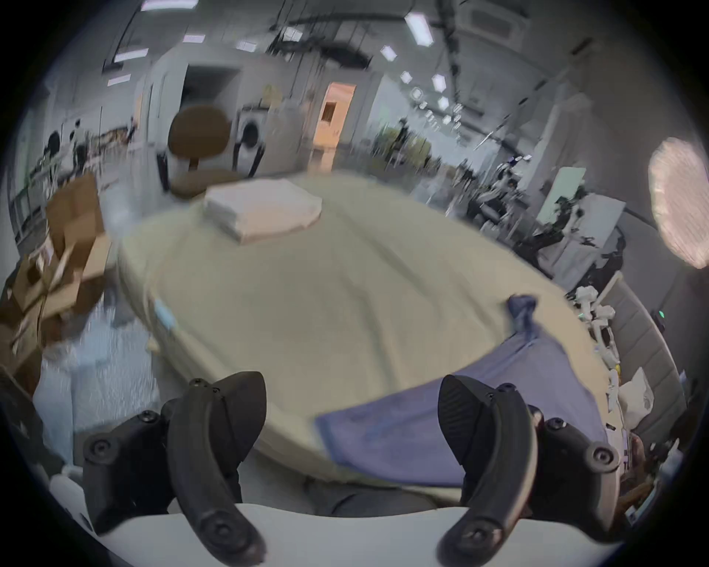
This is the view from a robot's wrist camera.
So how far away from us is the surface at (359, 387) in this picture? approx. 24.8 cm
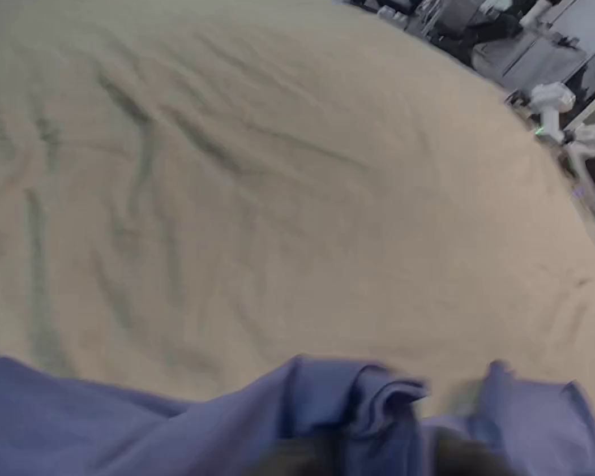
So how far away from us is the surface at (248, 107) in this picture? approx. 27.4 cm
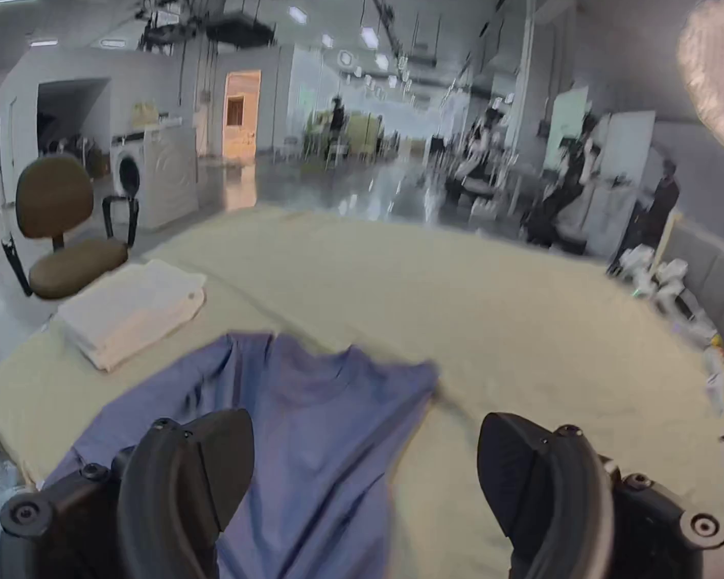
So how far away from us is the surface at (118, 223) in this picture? approx. 197.1 cm
